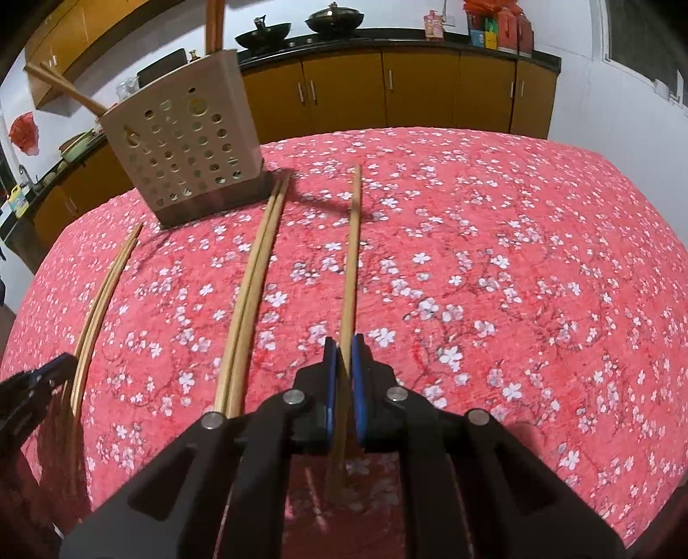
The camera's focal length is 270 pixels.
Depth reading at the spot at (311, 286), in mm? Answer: about 159 mm
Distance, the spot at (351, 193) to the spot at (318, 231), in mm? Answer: about 54 mm
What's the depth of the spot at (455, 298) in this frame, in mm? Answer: about 141 mm
